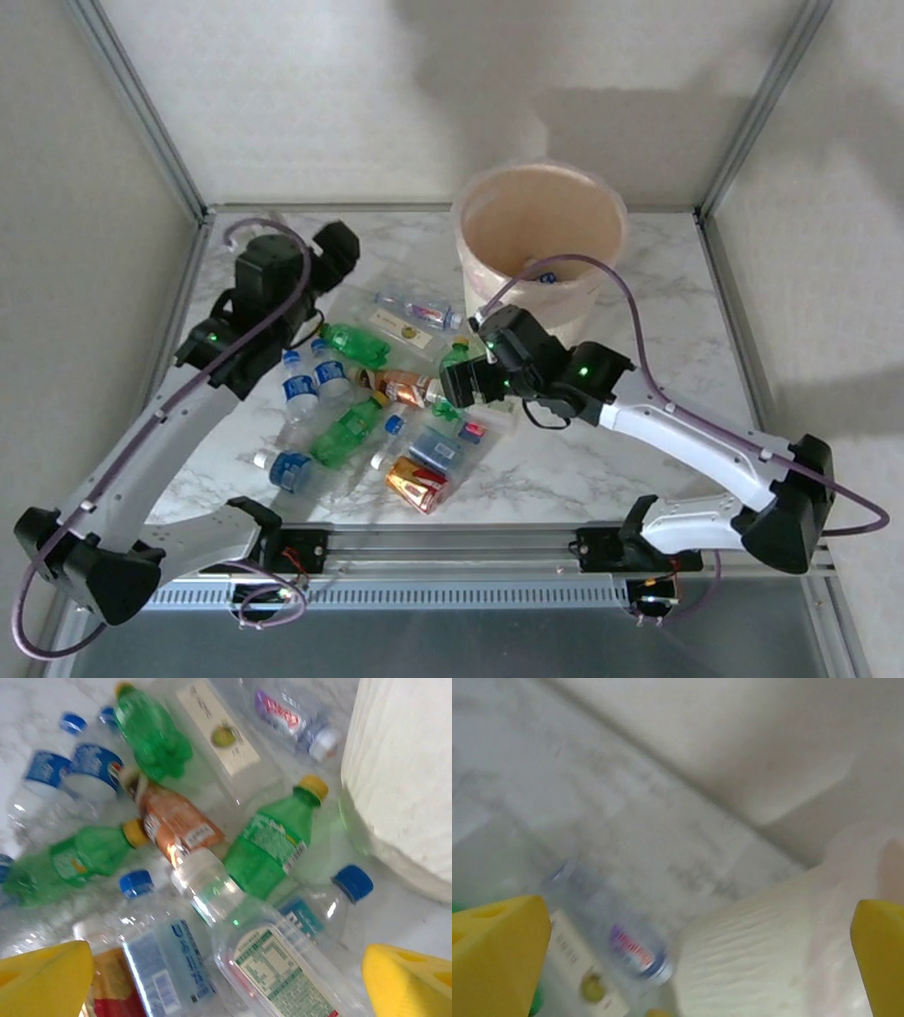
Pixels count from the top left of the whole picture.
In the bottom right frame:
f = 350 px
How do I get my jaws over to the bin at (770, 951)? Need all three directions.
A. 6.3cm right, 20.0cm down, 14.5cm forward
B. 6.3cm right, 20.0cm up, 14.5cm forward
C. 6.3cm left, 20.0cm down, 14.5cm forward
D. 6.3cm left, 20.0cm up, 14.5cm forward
A
